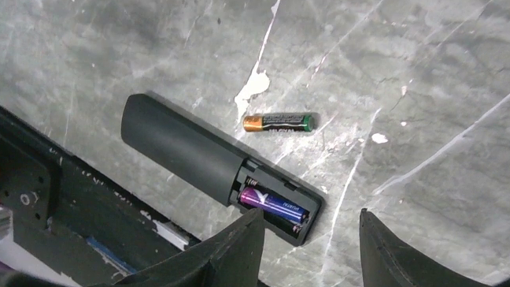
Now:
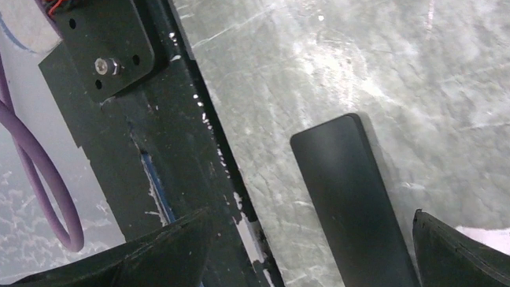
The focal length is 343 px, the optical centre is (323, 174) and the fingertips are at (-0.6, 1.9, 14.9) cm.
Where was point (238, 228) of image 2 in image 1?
[160, 234]
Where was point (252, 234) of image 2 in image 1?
[170, 231]
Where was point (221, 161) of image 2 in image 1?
[121, 198]
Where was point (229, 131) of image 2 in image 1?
[110, 174]
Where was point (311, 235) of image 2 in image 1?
[190, 193]
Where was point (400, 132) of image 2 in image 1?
[167, 80]
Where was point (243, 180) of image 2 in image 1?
[138, 197]
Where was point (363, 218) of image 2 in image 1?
[188, 146]
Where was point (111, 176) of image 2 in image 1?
[84, 273]
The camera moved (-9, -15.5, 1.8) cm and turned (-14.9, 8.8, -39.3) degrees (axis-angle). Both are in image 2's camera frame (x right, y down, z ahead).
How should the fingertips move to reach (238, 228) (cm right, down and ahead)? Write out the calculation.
Same point in image 1: (160, 234)
Lens distortion: small
Corrected for the turn = (160, 234) rotated by (14.9, -8.8, 39.3) degrees = (117, 1)
Parallax in y = 1 - 228 = -227 px
Pixels from centre = 1 - 174 = -173 px
Depth = (focal length * move down - pixels from centre * move ahead) / parallax = (343 * (-15.5) - (-173) * 1.8) / (-227) = (-5316.5 - (-311.4)) / (-227) = -5005.1 / (-227) = 22.0 cm
Right of the camera = (x - centre x) * depth / focal length = (238 - 323) * 22.0 / 343 = -5.5 cm
Down from the camera = (y - centre y) * depth / focal length = (228 - 174) * 22.0 / 343 = 3.5 cm
Offset = (right, down, depth) - fingertips = (-5.5, 3.5, 22.0) - (-0.6, 1.9, 14.9) = (-4.9, 1.6, 7.1) cm
Would the fingertips close on that exact spot? no
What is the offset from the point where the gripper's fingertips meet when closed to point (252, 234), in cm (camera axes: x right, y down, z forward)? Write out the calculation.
Same point in image 1: (170, 231)
Lens distortion: small
Corrected for the turn = (170, 231) rotated by (14.9, -8.8, 39.3) degrees = (129, 7)
Parallax in y = 7 - 234 = -227 px
Pixels from centre = 7 - 174 = -167 px
Depth = (focal length * move down - pixels from centre * move ahead) / parallax = (343 * (-15.5) - (-167) * 1.8) / (-227) = (-5316.5 - (-300.6)) / (-227) = -5015.9 / (-227) = 22.1 cm
Right of the camera = (x - centre x) * depth / focal length = (252 - 323) * 22.1 / 343 = -4.6 cm
Down from the camera = (y - centre y) * depth / focal length = (234 - 174) * 22.1 / 343 = 3.9 cm
Offset = (right, down, depth) - fingertips = (-4.6, 3.9, 22.1) - (-0.6, 1.9, 14.9) = (-4.0, 2.0, 7.2) cm
Would the fingertips close on that exact spot? no
